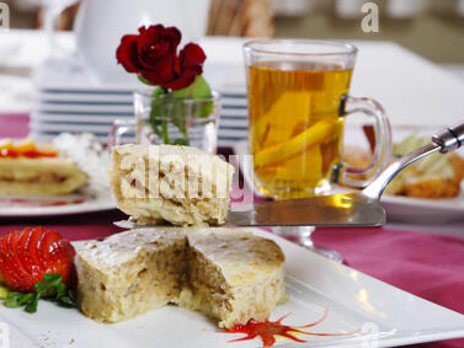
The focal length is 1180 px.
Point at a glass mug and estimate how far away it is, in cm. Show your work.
Location: (305, 117)
Edges: (286, 39), (324, 192)
Size in the image = sqrt((324 - 286)^2 + (192 - 39)^2) = 158 px
Real size: about 9.6 cm
Depth = focal length * real size / size in the image = 1180 * 9.6 / 158 = 71.7 cm
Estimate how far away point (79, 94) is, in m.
0.905
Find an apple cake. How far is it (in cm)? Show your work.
Location: (180, 274)
Edges: (79, 274), (283, 274)
Size in the image = 283 - 79 = 204 px
Real size: about 10.8 cm
Depth = focal length * real size / size in the image = 1180 * 10.8 / 204 = 62.5 cm
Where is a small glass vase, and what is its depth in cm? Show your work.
Location: (171, 122)
Edges: (115, 123), (218, 119)
Size in the image = sqrt((218 - 115)^2 + (123 - 119)^2) = 103 px
Real size: about 6.4 cm
Depth = focal length * real size / size in the image = 1180 * 6.4 / 103 = 73.3 cm
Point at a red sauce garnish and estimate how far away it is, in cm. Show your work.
Location: (277, 330)
Edges: (218, 331), (352, 332)
Size in the image = sqrt((352 - 218)^2 + (332 - 331)^2) = 134 px
Real size: about 6.8 cm
Depth = focal length * real size / size in the image = 1180 * 6.8 / 134 = 59.9 cm
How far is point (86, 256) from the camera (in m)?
0.621
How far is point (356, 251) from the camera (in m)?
0.724
